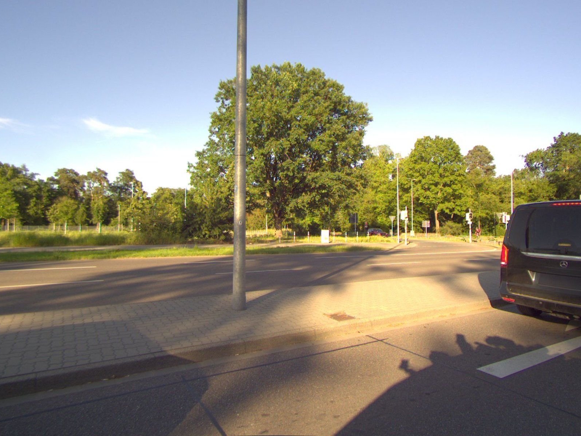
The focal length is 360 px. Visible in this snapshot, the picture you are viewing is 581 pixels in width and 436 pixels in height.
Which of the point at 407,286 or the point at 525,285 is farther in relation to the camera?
the point at 407,286

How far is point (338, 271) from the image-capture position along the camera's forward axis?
1059 cm

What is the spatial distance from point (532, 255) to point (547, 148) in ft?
310

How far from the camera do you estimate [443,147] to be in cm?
7646

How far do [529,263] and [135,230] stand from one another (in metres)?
23.4

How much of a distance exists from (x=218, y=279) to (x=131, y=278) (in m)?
2.17

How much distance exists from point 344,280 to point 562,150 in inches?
3203

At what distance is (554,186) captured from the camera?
260ft

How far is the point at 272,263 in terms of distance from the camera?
41.4ft

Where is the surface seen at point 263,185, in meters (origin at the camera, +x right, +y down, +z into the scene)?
(-2.95, -3.41, 38.54)

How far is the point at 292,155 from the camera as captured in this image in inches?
1560

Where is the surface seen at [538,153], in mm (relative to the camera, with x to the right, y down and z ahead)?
(54493, -13592, 81042)

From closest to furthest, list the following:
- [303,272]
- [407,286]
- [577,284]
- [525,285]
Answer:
[577,284]
[525,285]
[407,286]
[303,272]

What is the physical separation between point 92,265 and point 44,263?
2058mm

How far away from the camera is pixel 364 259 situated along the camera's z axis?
14623 millimetres

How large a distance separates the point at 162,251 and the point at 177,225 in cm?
1001

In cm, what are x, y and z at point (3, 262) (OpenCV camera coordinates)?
(-979, 147, 1178)

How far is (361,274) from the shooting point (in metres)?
10.0

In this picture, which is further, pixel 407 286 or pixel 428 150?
pixel 428 150

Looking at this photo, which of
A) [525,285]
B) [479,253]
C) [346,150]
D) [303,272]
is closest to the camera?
[525,285]

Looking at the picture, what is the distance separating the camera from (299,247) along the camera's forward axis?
20.7 m

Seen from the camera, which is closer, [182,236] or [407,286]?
[407,286]

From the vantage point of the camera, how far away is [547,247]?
17.1 feet
